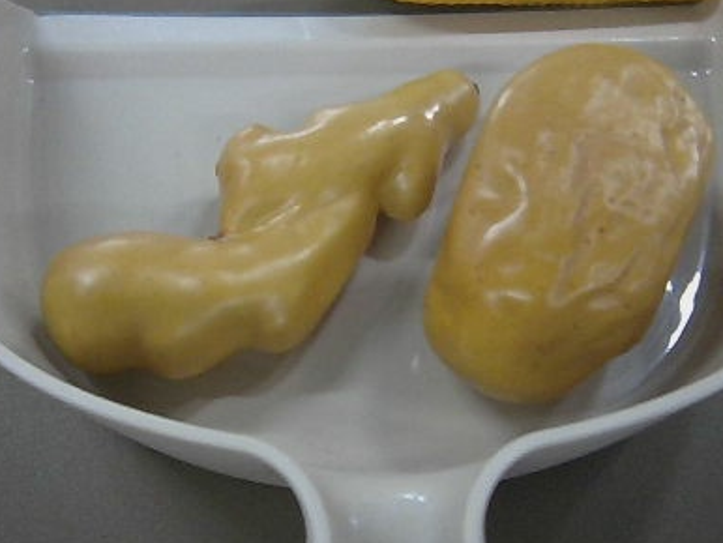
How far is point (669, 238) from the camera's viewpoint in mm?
190

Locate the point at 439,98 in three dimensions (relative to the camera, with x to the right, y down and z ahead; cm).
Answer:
(2.0, -4.5, 23.2)

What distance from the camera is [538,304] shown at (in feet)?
0.622

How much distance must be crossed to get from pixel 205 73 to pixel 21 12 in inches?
2.44

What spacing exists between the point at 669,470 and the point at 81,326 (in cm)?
14.9

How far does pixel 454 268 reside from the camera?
19.8 cm

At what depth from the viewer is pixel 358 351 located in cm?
22.5

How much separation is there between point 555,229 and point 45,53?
172mm

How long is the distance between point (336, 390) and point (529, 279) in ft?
0.197

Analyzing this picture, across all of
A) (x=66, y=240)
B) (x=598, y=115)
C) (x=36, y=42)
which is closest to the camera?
(x=598, y=115)

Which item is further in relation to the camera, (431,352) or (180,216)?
(180,216)

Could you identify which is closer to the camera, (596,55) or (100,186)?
(596,55)

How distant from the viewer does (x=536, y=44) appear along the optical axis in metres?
0.276

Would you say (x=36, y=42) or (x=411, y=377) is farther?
(x=36, y=42)

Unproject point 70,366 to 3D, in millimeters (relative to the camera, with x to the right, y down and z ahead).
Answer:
(-72, 23, 213)

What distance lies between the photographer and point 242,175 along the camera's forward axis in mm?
224

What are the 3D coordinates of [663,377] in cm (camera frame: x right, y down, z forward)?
(7.7, 2.7, 22.4)

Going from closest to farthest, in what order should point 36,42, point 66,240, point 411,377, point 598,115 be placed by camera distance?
point 598,115, point 411,377, point 66,240, point 36,42

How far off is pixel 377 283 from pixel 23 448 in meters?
0.101

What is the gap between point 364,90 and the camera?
27.0 cm

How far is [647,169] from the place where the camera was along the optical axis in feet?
0.638

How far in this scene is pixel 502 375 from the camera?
0.653 feet

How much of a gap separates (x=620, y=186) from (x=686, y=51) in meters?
0.107
